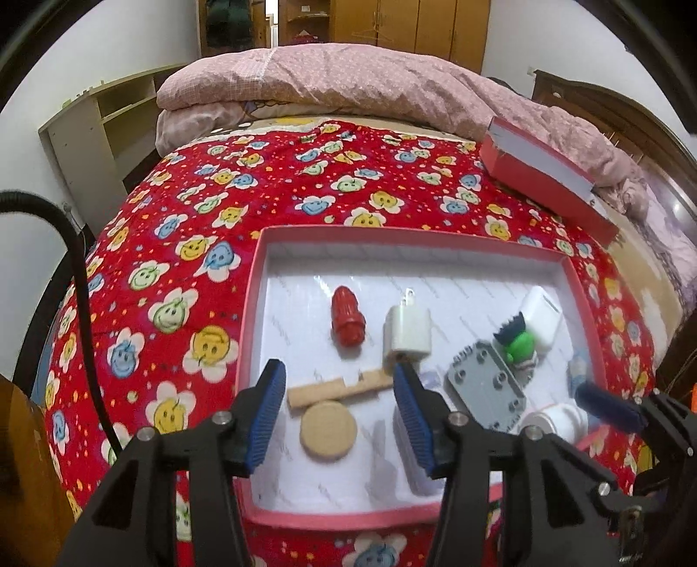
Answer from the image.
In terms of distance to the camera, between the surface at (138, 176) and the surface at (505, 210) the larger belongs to the surface at (138, 176).
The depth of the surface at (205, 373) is 0.149 meters.
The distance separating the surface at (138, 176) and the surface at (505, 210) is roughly 1.995 meters.
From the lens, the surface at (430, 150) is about 0.394 meters away.
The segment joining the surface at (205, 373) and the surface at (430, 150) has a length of 0.461 meters.
